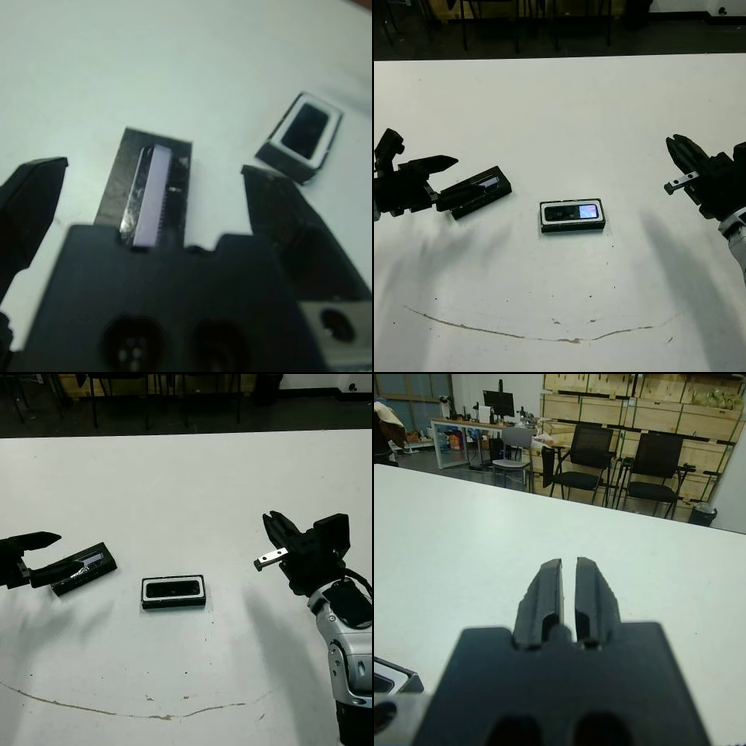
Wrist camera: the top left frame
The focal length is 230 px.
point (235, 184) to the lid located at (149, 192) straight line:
91 millimetres
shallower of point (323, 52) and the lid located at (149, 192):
the lid located at (149, 192)
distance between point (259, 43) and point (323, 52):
114 millimetres
